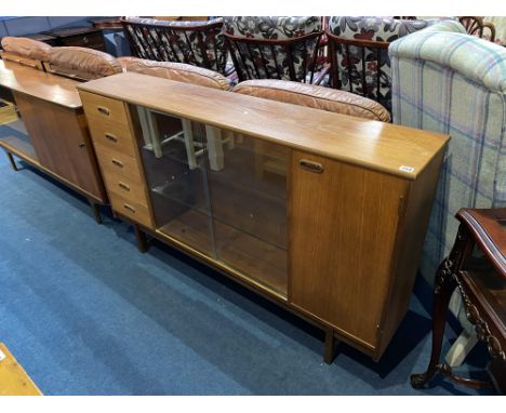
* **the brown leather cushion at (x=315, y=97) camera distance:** 209 cm.
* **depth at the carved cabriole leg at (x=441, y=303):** 191 cm.
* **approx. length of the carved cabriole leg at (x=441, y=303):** 56 cm.
